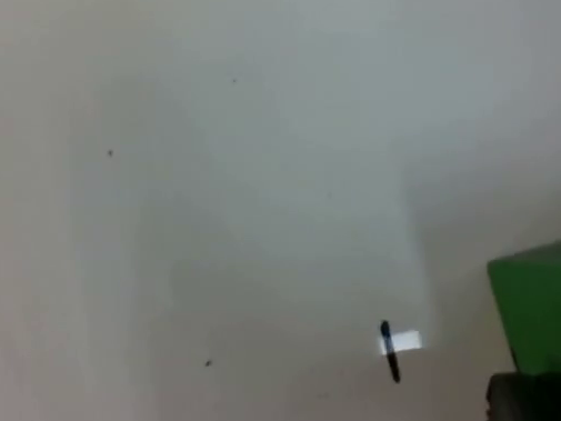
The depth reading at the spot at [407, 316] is 14 centimetres.
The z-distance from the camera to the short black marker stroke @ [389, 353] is 14 centimetres.
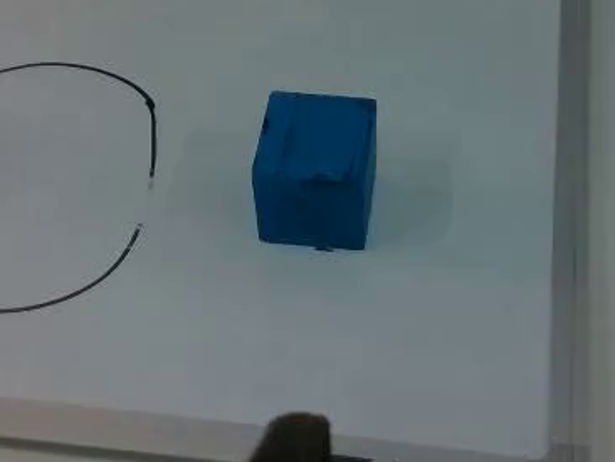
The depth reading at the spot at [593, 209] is 47 centimetres.
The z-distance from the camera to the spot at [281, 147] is 43 centimetres.
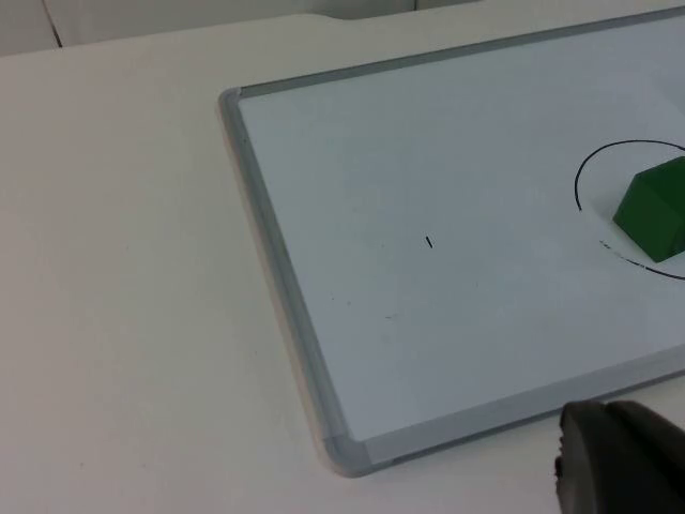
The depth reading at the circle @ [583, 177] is 55 centimetres.
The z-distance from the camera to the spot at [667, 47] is 68 centimetres.
